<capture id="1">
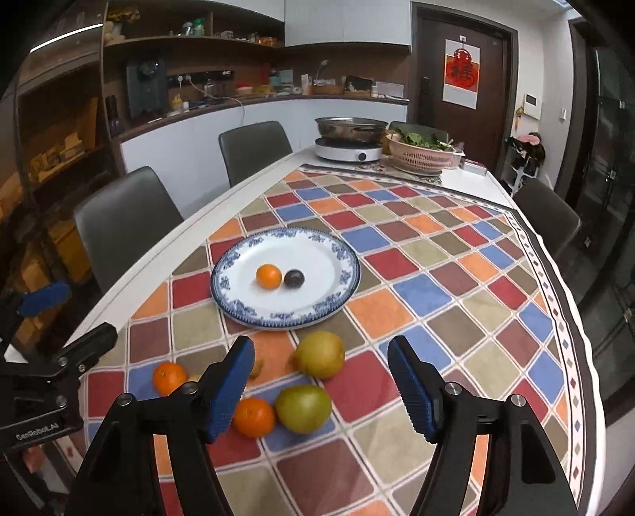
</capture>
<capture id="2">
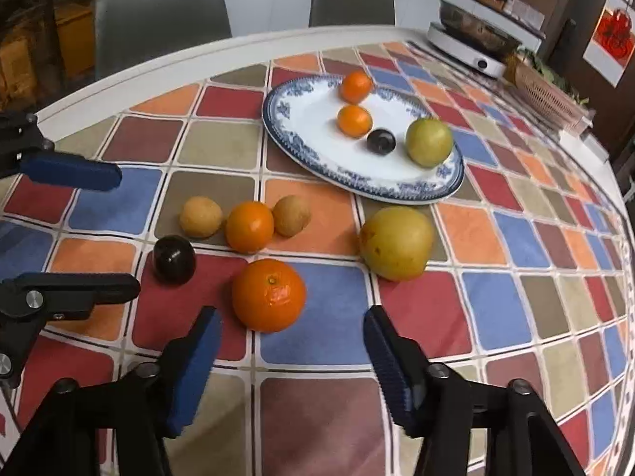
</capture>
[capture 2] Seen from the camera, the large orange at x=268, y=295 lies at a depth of 14.8 cm.
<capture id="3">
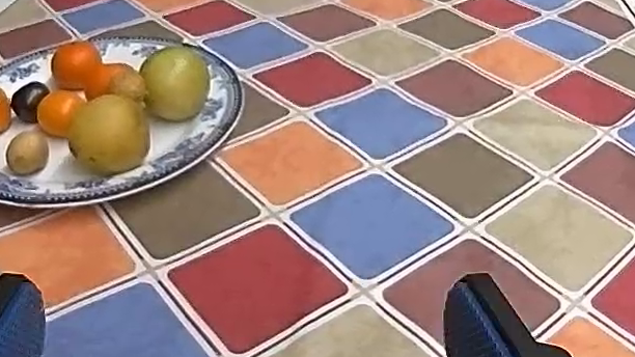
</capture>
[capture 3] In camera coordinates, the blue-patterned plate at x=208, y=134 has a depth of 40.4 cm.
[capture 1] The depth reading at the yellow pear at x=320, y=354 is 21.9 cm.
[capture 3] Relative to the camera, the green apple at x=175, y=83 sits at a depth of 41.9 cm.
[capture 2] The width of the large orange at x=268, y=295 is 4.0 cm.
